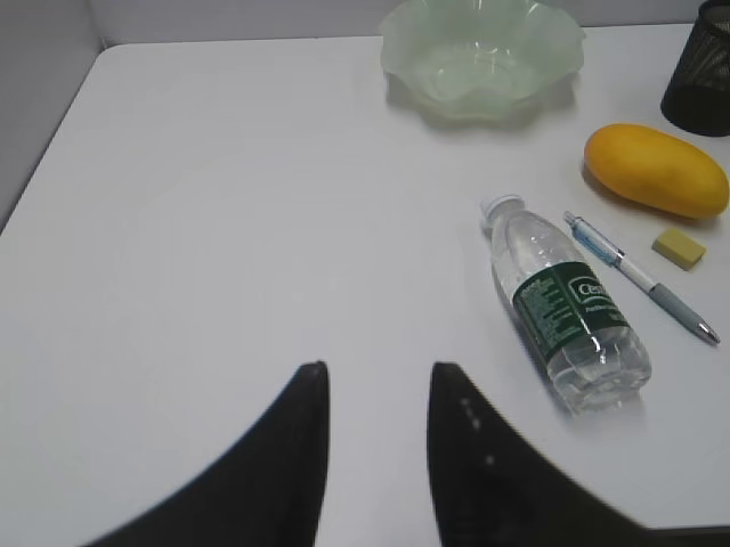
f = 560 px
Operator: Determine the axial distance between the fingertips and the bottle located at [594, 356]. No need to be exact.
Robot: ~19 cm.
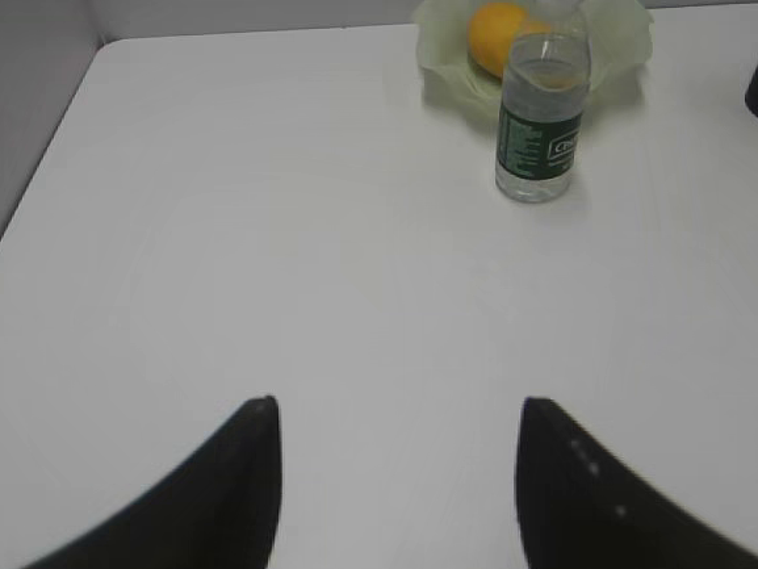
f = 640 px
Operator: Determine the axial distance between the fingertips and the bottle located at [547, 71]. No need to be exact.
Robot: ~34 cm.
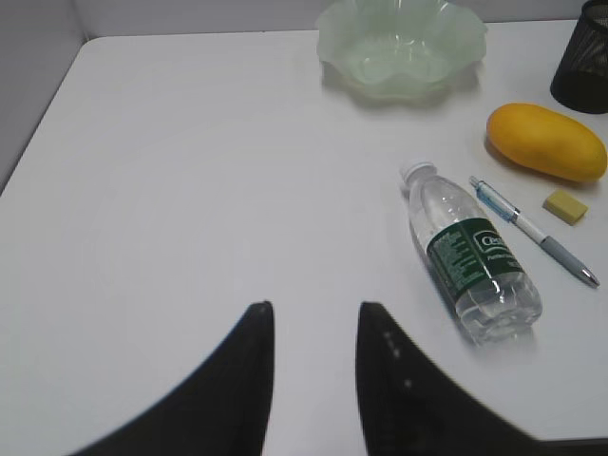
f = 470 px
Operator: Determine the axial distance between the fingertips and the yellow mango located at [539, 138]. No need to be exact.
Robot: ~35 cm.
